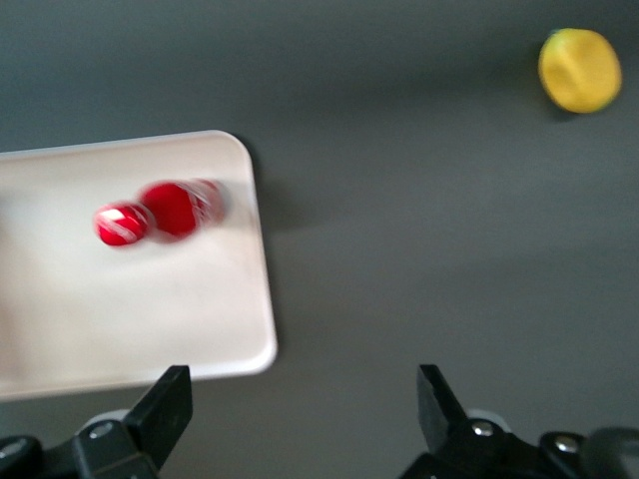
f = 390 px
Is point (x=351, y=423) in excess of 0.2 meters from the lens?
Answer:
Yes
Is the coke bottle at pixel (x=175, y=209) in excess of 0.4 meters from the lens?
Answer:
No
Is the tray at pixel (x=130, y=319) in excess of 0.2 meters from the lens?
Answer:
Yes
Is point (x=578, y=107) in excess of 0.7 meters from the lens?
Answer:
No
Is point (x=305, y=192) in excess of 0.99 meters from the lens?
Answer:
No
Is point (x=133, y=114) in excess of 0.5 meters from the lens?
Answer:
No
